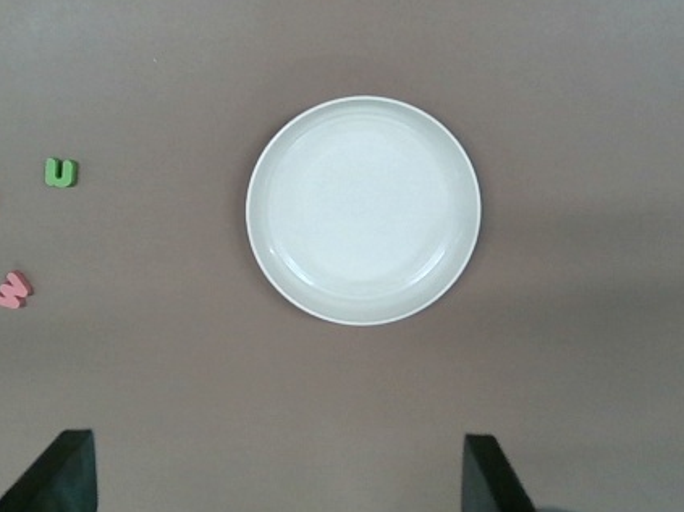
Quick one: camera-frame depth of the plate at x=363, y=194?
54.5 cm
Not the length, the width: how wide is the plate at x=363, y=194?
19.8 cm
